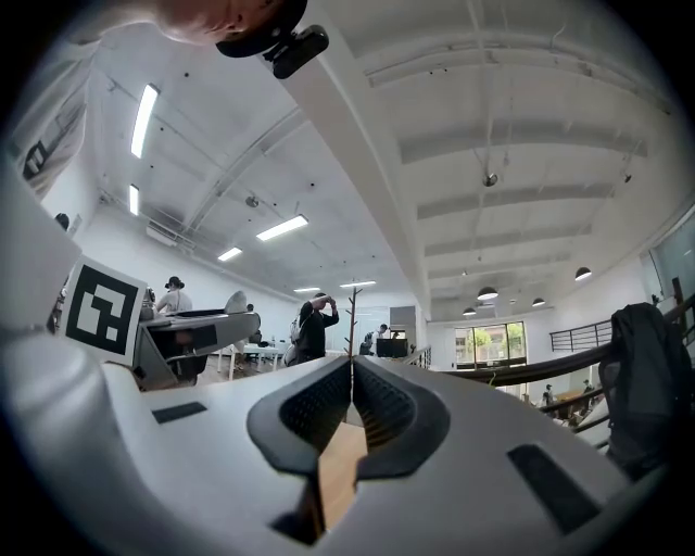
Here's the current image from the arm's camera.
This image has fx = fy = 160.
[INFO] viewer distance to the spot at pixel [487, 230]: 3.47 m
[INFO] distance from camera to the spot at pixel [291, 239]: 4.59 m
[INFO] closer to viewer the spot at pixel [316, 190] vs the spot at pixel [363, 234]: The spot at pixel [316, 190]
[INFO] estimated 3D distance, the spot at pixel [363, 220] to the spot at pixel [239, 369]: 5.08 m
